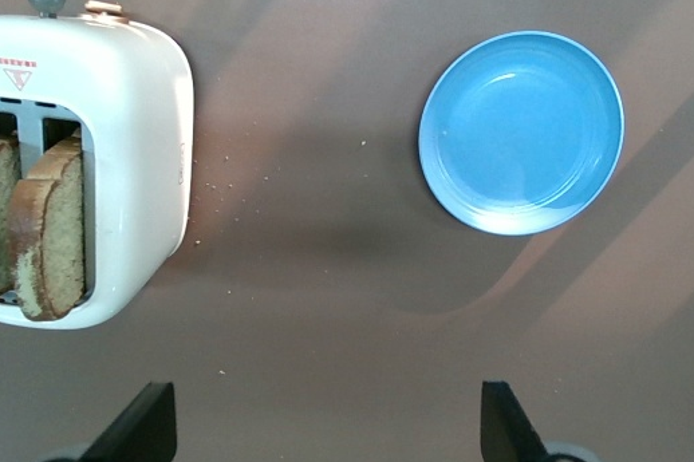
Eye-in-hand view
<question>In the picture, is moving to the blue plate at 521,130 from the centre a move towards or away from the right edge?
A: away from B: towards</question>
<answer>B</answer>
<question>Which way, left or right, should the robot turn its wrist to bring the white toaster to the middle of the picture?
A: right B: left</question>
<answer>B</answer>
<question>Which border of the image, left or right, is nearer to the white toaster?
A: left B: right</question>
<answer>A</answer>
